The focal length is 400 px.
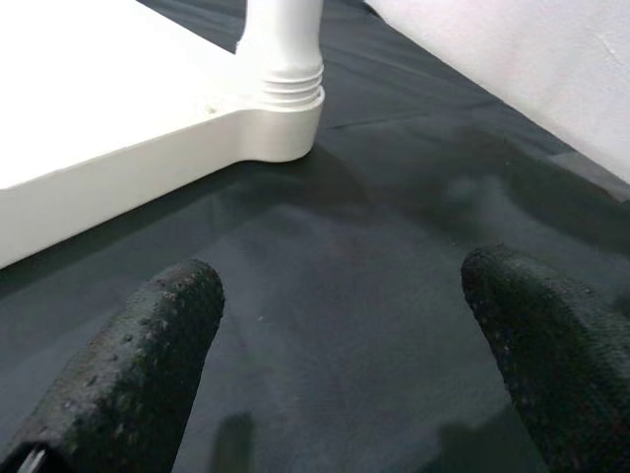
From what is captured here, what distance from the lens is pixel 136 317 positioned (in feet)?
0.228

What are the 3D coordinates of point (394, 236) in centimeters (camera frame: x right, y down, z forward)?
(4.5, -0.2, 23.9)

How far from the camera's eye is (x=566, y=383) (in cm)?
6.7

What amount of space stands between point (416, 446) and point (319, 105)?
0.639ft

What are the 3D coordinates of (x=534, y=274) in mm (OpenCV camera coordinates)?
(43, 7, 79)

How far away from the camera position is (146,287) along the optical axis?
79 millimetres

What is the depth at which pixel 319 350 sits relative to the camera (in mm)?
177

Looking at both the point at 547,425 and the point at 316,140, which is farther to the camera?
the point at 316,140

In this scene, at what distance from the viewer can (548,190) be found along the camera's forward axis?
1.021 ft

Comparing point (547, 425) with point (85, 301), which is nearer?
point (547, 425)

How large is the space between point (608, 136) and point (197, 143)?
0.376 metres

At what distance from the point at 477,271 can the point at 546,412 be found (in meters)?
0.034

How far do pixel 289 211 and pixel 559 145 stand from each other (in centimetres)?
29.0

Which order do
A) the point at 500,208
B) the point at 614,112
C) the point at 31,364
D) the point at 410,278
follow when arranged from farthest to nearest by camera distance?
the point at 614,112 → the point at 500,208 → the point at 410,278 → the point at 31,364

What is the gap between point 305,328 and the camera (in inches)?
7.25

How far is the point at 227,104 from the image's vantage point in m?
0.227

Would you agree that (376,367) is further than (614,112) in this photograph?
No

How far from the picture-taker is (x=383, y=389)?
6.64 inches

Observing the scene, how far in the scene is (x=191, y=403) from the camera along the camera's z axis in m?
0.080

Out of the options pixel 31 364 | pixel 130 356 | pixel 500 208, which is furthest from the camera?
pixel 500 208

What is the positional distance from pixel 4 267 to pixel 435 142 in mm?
302

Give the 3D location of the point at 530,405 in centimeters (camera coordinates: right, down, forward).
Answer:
(4.1, 3.2, 7.6)
